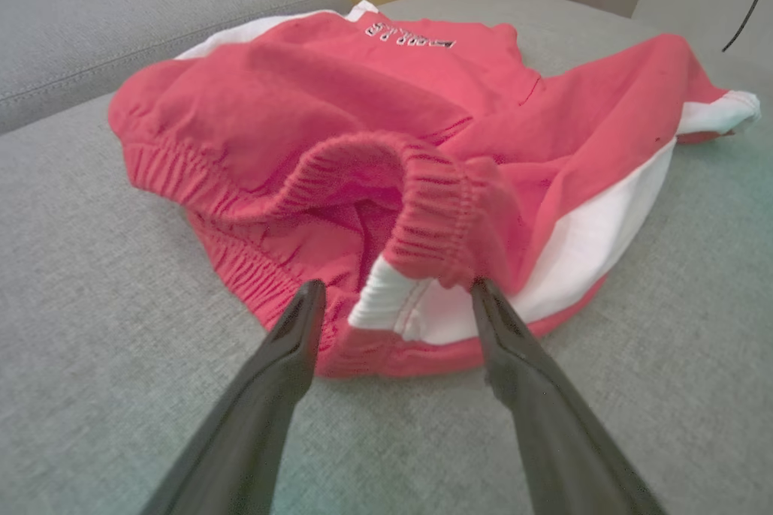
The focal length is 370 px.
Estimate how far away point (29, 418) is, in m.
0.100
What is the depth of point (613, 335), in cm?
13.2
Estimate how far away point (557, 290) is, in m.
0.118
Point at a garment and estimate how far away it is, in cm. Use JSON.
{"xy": [378, 163], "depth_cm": 10.2}
